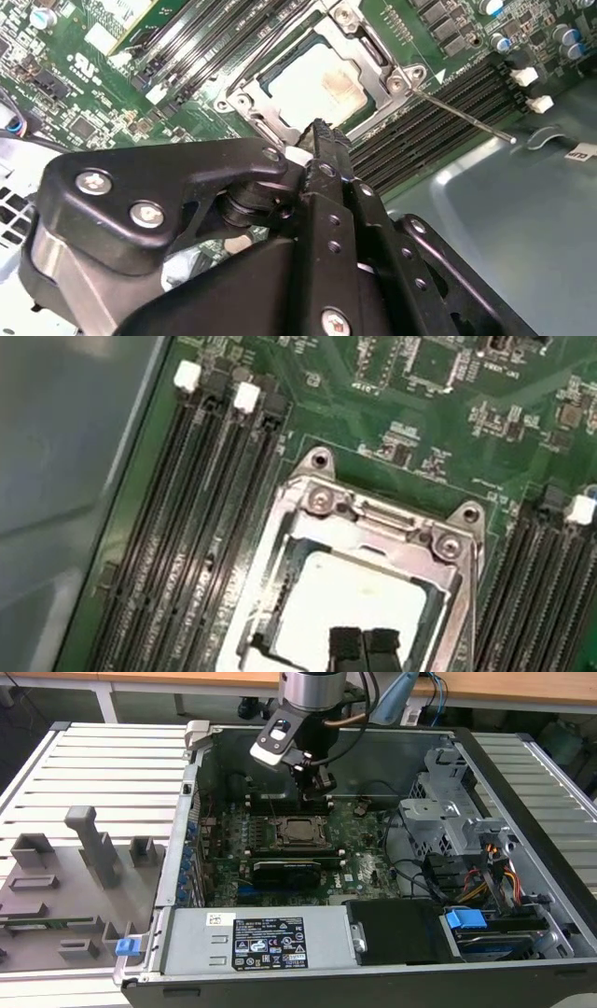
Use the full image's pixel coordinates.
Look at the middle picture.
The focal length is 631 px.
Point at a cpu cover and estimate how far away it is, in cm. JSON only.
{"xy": [382, 515], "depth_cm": 21.2}
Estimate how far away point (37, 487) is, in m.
0.160
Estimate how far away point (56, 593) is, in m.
0.209
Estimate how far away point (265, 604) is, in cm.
21.6
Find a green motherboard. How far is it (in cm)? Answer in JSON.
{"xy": [458, 390], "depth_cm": 22.0}
